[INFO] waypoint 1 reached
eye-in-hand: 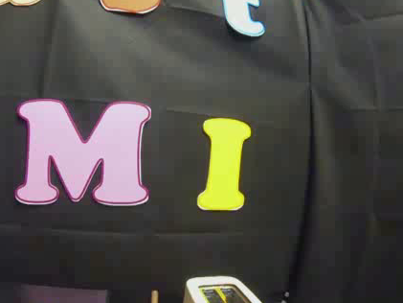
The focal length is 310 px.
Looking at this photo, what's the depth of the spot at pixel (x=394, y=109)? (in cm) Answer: approximately 87.1 centimetres
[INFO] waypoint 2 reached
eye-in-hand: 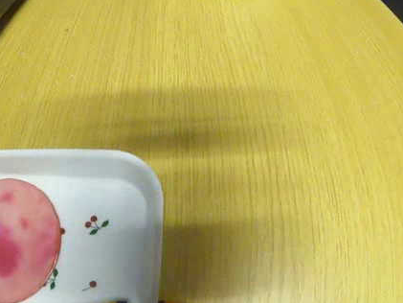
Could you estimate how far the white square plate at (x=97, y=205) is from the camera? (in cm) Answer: approximately 17.5 centimetres
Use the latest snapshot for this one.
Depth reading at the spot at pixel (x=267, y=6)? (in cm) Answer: approximately 29.0 centimetres
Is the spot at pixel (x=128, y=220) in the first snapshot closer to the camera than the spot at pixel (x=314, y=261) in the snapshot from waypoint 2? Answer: no
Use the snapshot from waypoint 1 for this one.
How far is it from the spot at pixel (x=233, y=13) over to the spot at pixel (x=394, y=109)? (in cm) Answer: approximately 65.3 centimetres
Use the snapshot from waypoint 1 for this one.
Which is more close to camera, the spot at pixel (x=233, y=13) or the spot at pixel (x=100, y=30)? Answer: the spot at pixel (x=100, y=30)
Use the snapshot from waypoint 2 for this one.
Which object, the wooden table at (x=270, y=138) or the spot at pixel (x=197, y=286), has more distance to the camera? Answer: the wooden table at (x=270, y=138)
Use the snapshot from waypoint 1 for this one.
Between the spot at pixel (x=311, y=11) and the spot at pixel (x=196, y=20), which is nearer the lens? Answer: the spot at pixel (x=196, y=20)
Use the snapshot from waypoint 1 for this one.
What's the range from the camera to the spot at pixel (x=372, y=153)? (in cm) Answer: approximately 91.9 centimetres
